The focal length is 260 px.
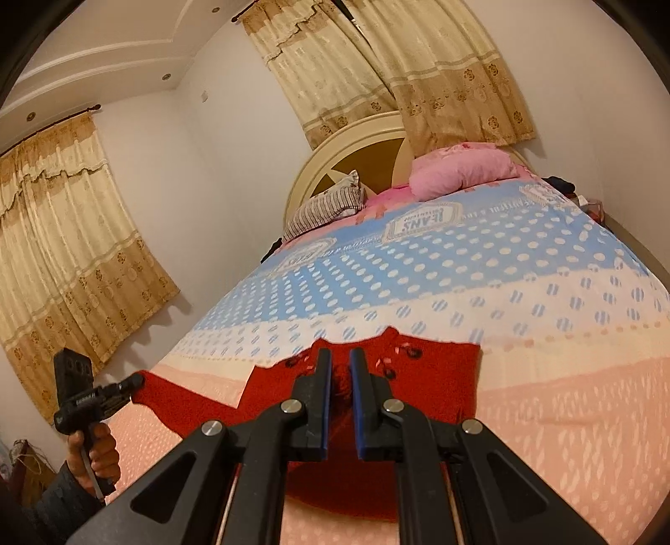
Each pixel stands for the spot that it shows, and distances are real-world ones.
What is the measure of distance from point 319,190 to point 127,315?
1.699 metres

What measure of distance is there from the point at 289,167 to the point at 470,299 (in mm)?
1883

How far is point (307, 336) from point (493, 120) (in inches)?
62.22

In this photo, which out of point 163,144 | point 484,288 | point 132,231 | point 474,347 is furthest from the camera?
point 163,144

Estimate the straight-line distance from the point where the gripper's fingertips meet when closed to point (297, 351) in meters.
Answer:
0.431

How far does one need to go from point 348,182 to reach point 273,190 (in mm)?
755

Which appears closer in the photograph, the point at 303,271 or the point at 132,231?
the point at 303,271

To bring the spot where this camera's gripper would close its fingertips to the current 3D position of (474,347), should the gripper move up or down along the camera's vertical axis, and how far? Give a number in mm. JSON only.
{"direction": "down", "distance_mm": 46}

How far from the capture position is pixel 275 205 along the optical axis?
2.135 meters

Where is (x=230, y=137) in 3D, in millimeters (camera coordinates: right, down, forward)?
(-979, -1385, 1915)

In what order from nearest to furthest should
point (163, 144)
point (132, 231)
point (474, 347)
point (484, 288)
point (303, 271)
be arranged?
point (474, 347) → point (484, 288) → point (303, 271) → point (132, 231) → point (163, 144)

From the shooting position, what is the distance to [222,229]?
2215 mm

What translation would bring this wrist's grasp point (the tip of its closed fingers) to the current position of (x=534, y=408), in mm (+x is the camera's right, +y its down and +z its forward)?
(223, 100, 76)

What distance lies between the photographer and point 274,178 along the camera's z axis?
1.991m

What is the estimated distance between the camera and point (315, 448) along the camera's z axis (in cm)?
6.2

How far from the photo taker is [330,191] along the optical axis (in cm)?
165.6

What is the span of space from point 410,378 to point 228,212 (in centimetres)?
244.0

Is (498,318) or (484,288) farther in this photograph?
(484,288)

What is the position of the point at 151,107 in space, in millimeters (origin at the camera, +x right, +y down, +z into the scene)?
(-1852, -1814, 1558)

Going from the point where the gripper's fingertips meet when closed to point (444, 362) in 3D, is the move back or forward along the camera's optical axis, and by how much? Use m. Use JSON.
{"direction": "forward", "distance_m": 0.208}

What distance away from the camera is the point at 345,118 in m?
1.501

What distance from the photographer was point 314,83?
138.5 centimetres

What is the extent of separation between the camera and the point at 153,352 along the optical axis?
1518mm

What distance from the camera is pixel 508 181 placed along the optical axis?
2.867ft

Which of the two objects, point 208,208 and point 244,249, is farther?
point 244,249

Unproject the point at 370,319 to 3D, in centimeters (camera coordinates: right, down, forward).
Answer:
(6.7, 6.1, 52.0)

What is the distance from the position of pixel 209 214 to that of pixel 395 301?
217.2 cm
